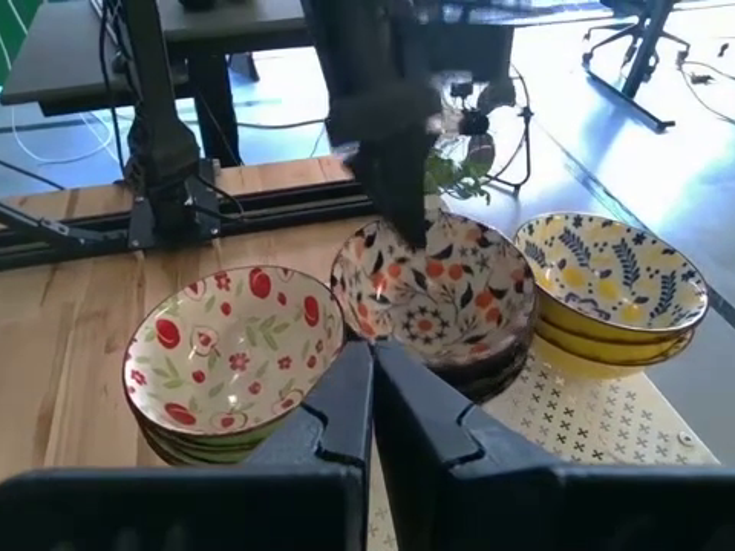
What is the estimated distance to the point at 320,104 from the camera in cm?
301.3

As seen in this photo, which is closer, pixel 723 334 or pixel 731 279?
pixel 723 334

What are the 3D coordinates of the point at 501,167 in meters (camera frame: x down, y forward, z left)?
(-0.552, 2.600, -0.678)

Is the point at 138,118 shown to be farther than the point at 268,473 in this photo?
Yes

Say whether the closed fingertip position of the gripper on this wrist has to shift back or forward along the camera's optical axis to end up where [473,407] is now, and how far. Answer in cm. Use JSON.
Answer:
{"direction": "back", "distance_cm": 3.4}

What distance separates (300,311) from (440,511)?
24.5 centimetres

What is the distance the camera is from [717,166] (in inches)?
109.77

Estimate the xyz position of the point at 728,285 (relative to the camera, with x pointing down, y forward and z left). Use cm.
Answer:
(4.0, 208.1, -142.8)

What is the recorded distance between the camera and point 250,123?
110.36 inches

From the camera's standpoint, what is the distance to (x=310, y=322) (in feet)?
0.981

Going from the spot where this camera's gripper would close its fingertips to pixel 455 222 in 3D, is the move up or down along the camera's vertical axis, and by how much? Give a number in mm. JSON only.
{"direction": "up", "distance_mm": 54}

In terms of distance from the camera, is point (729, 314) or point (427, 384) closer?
point (427, 384)

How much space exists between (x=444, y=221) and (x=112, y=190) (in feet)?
2.146

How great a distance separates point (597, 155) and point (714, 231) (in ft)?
2.426

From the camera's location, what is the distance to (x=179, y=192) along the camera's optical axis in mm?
656

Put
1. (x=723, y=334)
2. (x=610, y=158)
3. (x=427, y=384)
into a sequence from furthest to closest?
(x=610, y=158)
(x=723, y=334)
(x=427, y=384)

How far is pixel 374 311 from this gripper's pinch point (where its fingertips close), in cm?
22.9

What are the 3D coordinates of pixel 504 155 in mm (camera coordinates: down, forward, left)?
(-608, 2571, -685)

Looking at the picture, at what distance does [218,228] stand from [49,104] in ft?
1.797

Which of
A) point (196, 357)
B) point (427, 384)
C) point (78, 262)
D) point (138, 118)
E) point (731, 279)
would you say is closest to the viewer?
point (427, 384)

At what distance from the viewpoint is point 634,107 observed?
3.289 m

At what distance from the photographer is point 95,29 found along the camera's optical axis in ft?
3.763

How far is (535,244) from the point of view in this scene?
0.373 meters

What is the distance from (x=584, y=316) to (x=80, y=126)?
10.084 ft

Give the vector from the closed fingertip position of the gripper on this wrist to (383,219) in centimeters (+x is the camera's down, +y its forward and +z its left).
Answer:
(-5.5, 21.7, -0.8)

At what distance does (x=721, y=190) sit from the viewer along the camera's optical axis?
260.8 cm

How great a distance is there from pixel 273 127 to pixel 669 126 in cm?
237.7
